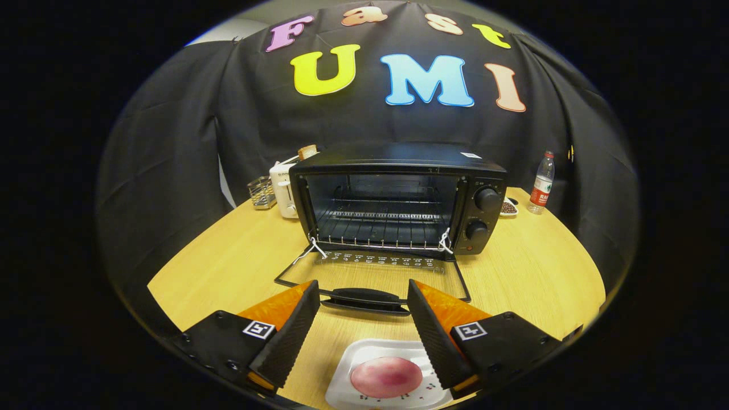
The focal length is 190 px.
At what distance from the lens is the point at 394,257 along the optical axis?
0.32 meters

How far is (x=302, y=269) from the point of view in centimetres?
31.2

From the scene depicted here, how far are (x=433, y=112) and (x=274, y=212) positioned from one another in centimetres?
68.5

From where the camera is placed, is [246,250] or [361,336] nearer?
[361,336]

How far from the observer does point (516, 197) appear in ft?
1.64

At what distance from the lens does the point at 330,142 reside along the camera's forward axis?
70.4 cm

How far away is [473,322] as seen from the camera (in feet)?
0.23

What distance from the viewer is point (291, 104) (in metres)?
0.63

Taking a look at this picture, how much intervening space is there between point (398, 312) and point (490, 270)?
193 millimetres

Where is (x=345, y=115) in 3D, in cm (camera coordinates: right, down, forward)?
(-9.4, -43.6, 64.0)

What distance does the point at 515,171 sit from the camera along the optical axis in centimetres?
61.5

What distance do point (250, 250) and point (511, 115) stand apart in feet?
3.42

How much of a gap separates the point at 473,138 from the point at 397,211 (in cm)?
51.3

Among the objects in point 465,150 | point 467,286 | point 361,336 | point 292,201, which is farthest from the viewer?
point 292,201

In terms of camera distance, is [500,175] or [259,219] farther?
[259,219]

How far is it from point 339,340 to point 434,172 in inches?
11.28

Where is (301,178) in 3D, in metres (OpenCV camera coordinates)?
(-0.107, -0.062, 0.278)

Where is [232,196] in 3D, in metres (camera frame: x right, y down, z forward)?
(-0.806, -0.111, 0.885)

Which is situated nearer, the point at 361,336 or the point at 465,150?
the point at 361,336

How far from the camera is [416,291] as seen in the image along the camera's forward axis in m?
0.12

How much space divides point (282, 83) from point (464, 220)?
36.73 inches

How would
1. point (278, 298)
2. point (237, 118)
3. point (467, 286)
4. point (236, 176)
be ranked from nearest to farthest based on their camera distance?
point (278, 298) → point (467, 286) → point (237, 118) → point (236, 176)

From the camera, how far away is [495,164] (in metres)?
0.24
